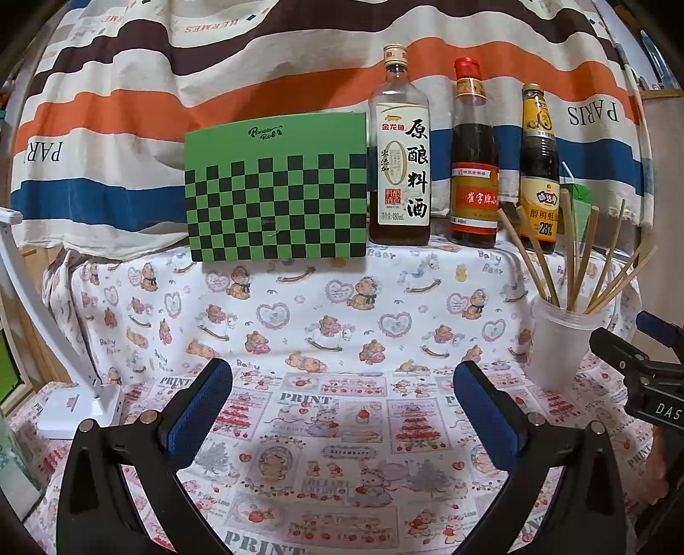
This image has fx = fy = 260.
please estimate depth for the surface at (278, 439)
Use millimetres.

198

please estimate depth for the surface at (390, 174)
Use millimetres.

259

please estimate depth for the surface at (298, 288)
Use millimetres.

265

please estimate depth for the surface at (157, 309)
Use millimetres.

276

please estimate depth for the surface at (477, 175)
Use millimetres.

255

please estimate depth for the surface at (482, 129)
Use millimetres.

242

